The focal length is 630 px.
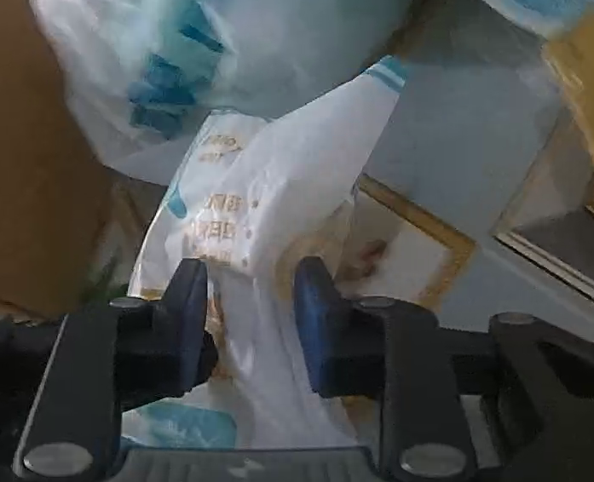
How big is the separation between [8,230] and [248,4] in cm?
16.4

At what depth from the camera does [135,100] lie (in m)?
0.251

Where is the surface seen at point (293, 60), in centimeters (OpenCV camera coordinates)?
(-0.1, -6.8, 23.6)

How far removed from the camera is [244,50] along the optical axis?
230 millimetres

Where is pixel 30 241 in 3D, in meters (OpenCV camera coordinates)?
(-0.132, 0.003, 0.301)

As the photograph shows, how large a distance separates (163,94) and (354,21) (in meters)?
0.081

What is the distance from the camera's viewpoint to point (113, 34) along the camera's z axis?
23.7 centimetres

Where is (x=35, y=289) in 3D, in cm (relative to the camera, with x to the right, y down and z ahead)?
(-12.7, 2.7, 29.6)

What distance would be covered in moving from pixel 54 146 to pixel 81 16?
0.345 ft

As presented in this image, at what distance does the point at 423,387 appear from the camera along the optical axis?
0.079m

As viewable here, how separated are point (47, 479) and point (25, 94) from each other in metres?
0.299

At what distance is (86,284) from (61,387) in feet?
0.855

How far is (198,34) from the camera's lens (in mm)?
230

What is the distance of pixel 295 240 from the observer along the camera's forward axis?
0.443 ft

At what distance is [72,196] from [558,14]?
0.832 ft

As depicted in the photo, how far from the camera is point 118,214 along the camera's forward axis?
1.107 feet

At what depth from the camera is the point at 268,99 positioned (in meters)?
0.245

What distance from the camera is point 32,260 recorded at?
0.984 feet
